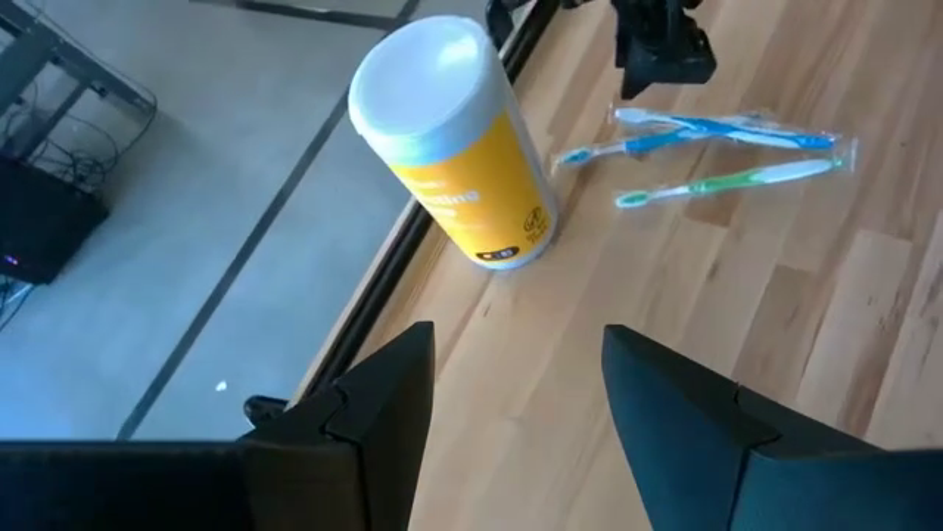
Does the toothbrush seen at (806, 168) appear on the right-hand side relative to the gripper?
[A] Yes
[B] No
A
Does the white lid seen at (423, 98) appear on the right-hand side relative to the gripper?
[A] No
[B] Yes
A
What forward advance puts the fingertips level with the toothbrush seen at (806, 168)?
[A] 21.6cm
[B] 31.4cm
B
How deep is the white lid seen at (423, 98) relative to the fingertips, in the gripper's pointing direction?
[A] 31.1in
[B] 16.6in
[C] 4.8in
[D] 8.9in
D
